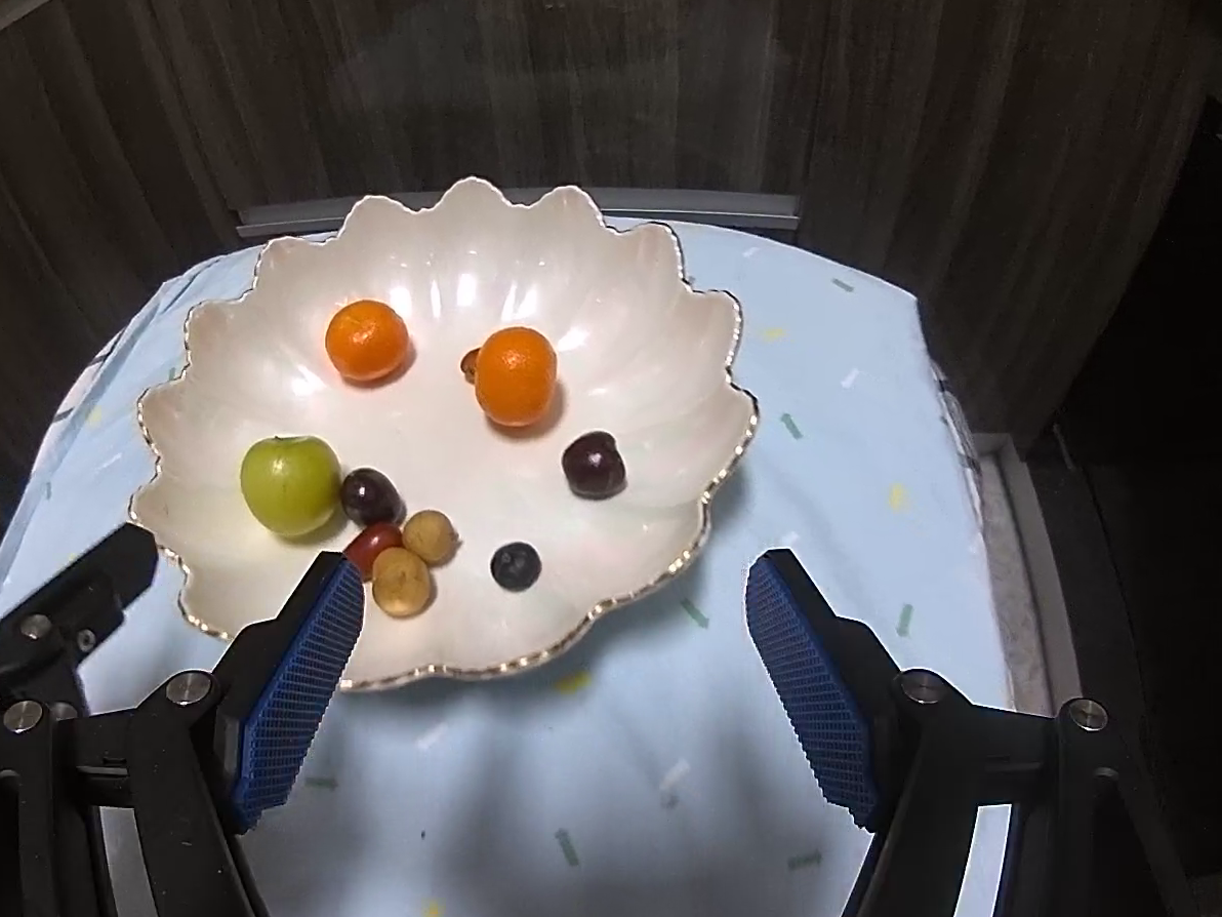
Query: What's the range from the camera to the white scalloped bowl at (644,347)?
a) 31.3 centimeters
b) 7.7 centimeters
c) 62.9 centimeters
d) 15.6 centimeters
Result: a
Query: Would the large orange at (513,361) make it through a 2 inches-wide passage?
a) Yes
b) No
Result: a
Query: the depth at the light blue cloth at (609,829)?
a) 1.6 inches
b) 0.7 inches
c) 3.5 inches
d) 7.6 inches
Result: d
